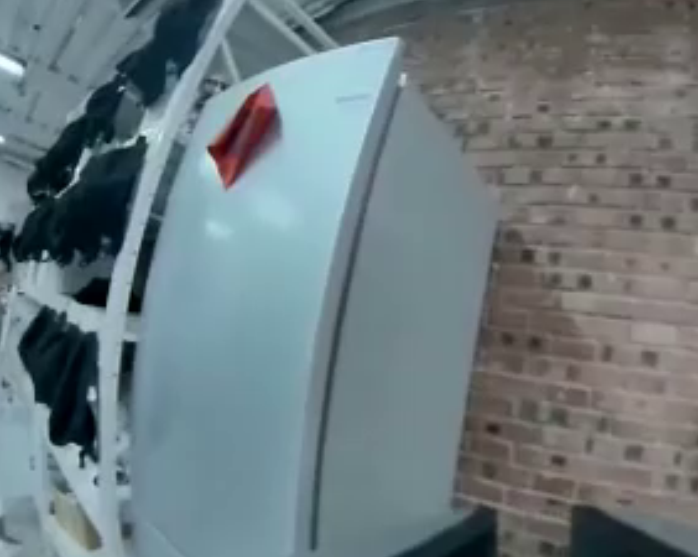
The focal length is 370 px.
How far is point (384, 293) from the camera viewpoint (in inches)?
22.68

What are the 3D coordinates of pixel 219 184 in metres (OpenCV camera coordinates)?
(-0.226, -0.159, 0.686)

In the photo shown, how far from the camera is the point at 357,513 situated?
543 millimetres

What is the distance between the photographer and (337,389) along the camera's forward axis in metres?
0.510

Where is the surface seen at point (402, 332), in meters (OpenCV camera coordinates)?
(0.084, 0.089, 0.618)

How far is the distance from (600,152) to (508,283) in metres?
0.446

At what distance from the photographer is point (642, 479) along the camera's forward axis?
584 mm

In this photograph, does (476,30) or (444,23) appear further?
(444,23)

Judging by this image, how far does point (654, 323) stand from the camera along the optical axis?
64.7 centimetres

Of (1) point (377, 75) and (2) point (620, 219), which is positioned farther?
(2) point (620, 219)

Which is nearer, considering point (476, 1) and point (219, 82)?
point (219, 82)

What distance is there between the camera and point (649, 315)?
65.9cm

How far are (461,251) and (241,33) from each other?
0.891 metres

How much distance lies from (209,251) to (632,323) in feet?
2.875

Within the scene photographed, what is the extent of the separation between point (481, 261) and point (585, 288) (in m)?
0.271

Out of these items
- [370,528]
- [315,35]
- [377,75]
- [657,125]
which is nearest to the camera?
[377,75]

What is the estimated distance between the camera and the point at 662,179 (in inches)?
27.58

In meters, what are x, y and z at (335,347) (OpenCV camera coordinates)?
(-0.020, 0.090, 0.511)

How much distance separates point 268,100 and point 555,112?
78.9cm

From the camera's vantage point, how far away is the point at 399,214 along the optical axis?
23.19 inches

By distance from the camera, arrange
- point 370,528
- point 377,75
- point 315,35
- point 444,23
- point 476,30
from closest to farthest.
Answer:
point 377,75 < point 370,528 < point 315,35 < point 476,30 < point 444,23

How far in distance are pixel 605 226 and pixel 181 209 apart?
0.935 metres

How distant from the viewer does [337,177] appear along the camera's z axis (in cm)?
50.8
